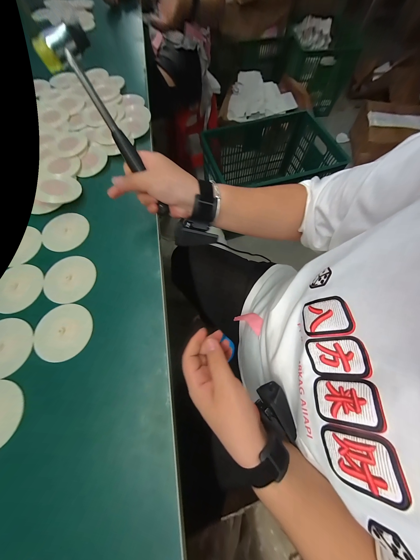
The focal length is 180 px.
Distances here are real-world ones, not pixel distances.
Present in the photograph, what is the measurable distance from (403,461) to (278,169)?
1564 mm

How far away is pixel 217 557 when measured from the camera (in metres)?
0.44

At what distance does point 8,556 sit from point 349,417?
391mm

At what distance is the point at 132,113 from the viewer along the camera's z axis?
45.1 cm

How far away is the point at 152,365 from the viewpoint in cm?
26.9

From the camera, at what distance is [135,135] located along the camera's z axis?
44.0 cm

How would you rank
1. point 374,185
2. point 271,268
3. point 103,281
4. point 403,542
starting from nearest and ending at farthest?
point 403,542, point 374,185, point 103,281, point 271,268

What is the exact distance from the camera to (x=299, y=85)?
4.478 feet

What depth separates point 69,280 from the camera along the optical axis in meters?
0.31

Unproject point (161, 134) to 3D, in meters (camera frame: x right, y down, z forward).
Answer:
(-0.343, -1.034, 1.252)

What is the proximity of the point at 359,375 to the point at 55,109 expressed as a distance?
841 millimetres

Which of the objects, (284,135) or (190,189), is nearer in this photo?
(190,189)

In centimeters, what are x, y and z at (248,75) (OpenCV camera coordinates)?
(29.1, -155.8, 134.4)

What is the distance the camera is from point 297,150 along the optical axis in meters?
1.13

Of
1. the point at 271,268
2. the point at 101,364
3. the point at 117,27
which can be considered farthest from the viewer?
the point at 117,27

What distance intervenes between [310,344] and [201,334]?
139 millimetres

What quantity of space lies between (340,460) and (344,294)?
0.496 feet

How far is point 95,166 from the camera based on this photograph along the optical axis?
40.2 centimetres

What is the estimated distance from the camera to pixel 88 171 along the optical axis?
39.8 cm

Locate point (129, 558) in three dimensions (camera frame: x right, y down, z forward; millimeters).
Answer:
(-104, 359, 227)

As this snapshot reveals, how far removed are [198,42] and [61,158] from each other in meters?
0.90

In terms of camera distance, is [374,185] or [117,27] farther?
[117,27]
